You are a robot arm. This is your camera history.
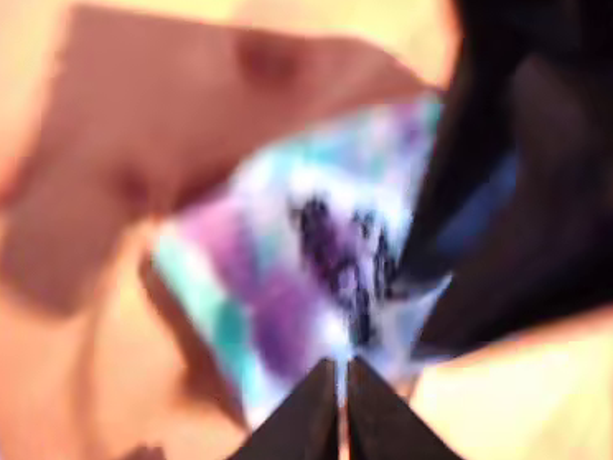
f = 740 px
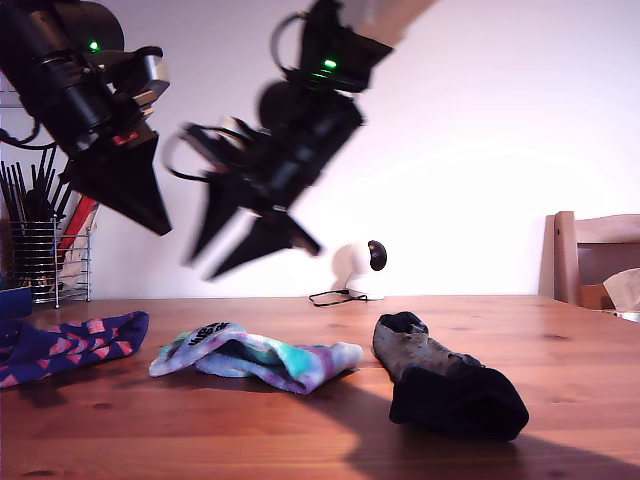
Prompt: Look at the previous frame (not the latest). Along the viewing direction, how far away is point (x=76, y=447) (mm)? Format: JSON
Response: {"answer_mm": 243}

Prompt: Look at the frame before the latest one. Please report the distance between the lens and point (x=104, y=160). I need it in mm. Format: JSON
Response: {"answer_mm": 261}

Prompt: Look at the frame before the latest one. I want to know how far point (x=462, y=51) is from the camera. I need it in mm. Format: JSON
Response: {"answer_mm": 153}

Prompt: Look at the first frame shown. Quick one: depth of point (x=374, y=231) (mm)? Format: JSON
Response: {"answer_mm": 260}

